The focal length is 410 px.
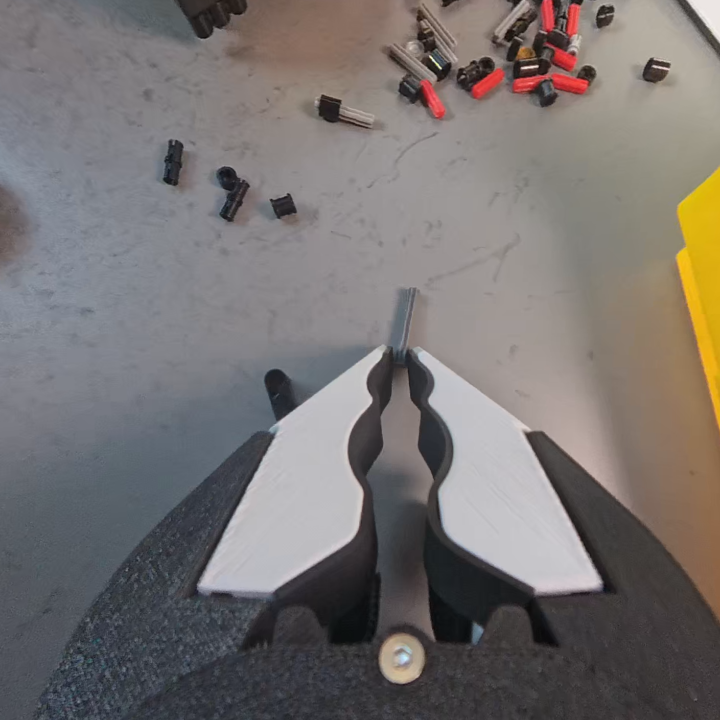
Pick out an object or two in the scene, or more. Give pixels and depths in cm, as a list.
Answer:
- thin dark grey axle (404,317): 15.7 cm
- black pin (279,392): 14.8 cm

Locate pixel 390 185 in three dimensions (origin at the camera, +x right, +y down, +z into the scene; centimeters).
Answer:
(1.4, -6.9, 17.2)

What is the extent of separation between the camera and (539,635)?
55mm

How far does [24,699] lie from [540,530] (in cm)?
16.8

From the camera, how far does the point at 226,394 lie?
154 mm

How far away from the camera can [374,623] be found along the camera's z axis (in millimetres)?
134

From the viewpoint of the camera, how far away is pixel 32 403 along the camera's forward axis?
153mm

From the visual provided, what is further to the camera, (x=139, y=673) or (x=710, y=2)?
(x=710, y=2)

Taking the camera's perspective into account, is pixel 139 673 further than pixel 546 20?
No

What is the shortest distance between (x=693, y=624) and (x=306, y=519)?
6.2cm

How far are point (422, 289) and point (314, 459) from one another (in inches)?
3.74

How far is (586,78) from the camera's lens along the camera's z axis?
17.8cm

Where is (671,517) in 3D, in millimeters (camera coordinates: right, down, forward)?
(119, 61, 140)

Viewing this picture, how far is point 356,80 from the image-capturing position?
0.182 metres

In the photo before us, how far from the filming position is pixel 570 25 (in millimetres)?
183

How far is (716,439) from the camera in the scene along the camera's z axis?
0.478ft

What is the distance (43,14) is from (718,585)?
1.114 ft
